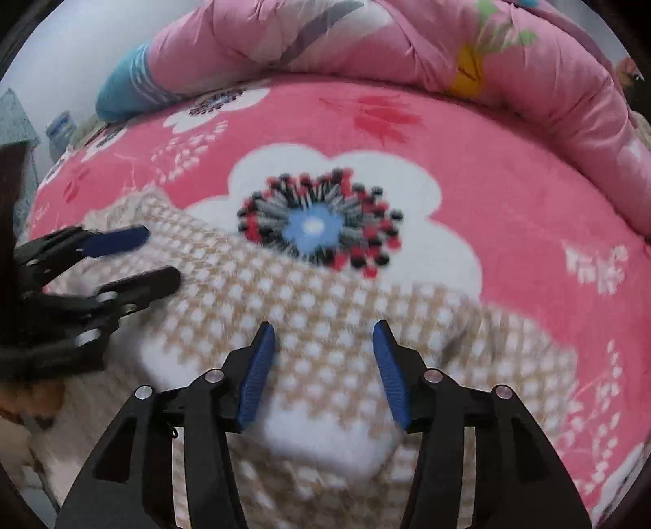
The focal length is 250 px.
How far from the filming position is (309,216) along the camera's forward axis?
0.183 m

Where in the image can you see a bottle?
(61,130)

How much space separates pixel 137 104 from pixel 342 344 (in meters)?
0.747

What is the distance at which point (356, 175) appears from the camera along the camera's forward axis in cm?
20.5

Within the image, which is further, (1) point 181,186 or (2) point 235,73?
(2) point 235,73

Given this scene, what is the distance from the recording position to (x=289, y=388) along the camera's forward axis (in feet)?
0.341

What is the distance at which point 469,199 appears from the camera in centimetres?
18.2

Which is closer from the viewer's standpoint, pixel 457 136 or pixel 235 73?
pixel 457 136

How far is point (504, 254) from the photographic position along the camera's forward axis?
151 mm

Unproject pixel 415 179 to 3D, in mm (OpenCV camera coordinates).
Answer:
(80, -78, 198)

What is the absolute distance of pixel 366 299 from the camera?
0.421 ft

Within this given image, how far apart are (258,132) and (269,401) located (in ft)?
0.950

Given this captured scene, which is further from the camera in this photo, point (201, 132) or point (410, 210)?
point (201, 132)

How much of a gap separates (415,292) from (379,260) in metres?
0.039

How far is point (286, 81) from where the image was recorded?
367 millimetres

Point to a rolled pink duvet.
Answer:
(366, 36)

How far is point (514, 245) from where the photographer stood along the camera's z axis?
15.4 cm

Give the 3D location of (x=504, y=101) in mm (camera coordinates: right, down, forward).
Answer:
(284, -262, 246)

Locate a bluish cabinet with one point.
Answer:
(12, 121)

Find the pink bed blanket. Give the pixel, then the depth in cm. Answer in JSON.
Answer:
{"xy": [508, 203], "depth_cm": 17.7}

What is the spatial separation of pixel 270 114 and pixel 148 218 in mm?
218
